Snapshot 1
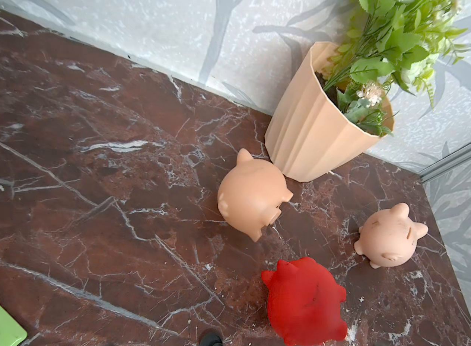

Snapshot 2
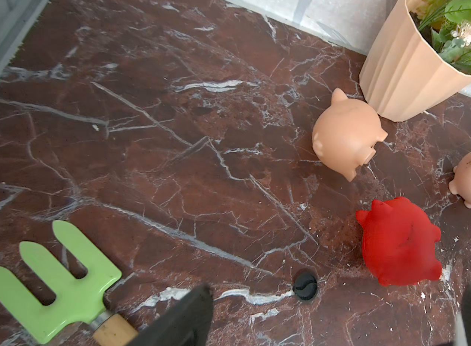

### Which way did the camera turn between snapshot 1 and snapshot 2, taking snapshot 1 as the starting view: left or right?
left

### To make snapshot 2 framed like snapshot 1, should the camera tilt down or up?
up

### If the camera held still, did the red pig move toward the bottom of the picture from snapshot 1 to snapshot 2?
no

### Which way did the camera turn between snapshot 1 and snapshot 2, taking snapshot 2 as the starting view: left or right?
right

